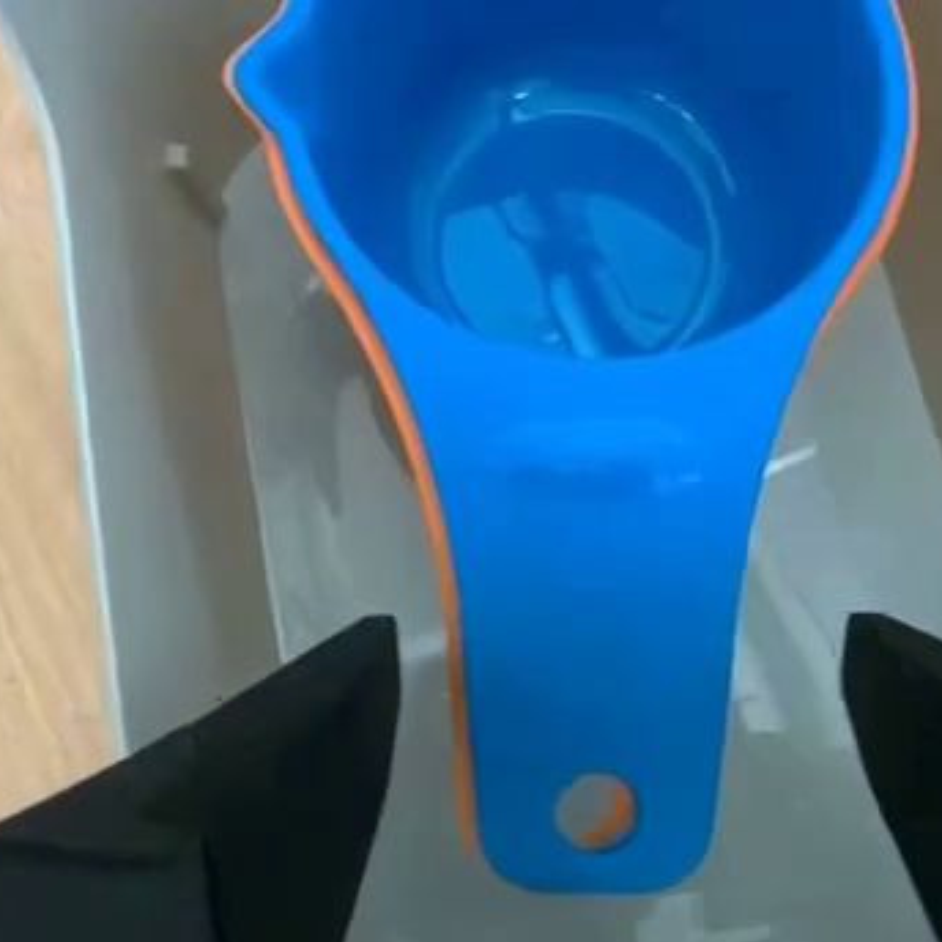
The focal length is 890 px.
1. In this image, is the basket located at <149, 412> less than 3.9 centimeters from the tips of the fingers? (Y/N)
N.
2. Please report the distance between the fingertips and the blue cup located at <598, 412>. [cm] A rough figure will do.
4
